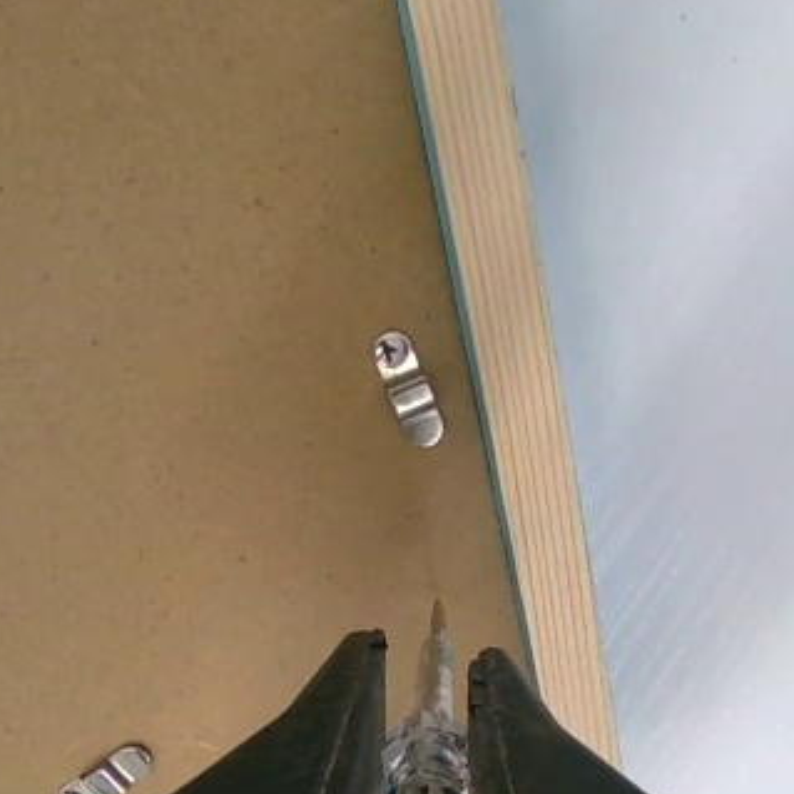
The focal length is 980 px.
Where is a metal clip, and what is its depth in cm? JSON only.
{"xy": [397, 359], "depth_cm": 19.0}
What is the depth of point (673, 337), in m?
0.199
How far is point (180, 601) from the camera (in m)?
0.199
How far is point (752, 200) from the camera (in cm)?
19.3
